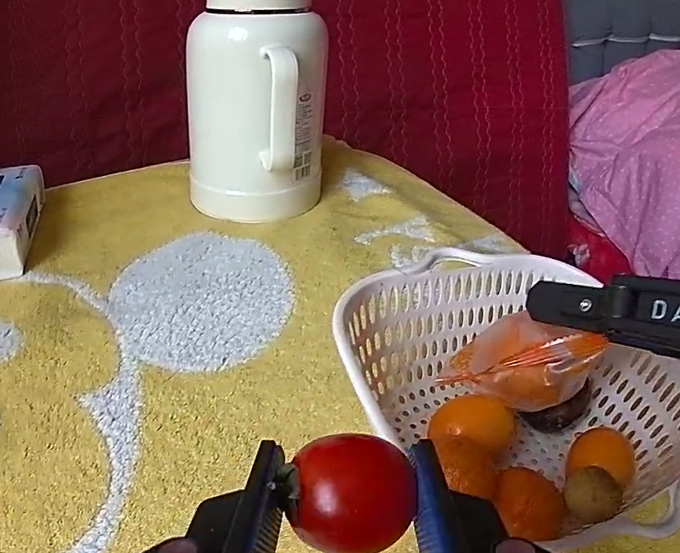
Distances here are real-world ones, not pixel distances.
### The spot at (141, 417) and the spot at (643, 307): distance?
About 24.8 centimeters, straight-line.

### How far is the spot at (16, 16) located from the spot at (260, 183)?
I'd say 67.4 centimeters.

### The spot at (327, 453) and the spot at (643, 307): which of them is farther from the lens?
The spot at (643, 307) lies farther out.

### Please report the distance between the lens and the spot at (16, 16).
Somewhere near 68.7 centimeters.

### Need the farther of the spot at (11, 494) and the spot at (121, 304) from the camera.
The spot at (121, 304) is the more distant one.

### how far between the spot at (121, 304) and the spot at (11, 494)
It's about 16.0 centimeters.

